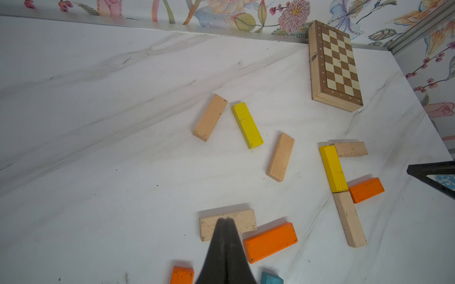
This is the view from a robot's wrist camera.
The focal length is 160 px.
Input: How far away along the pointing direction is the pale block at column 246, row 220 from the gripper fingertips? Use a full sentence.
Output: Ignoring sideways offset, the pale block at column 246, row 220 is ahead of the fingertips along the gripper's axis by 10.9 cm.
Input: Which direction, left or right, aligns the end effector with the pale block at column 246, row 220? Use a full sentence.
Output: The pale block at column 246, row 220 is positioned to the gripper's right.
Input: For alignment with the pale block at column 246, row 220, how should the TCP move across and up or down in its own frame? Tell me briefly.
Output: Go 3.4 cm to the right and 13.6 cm down.
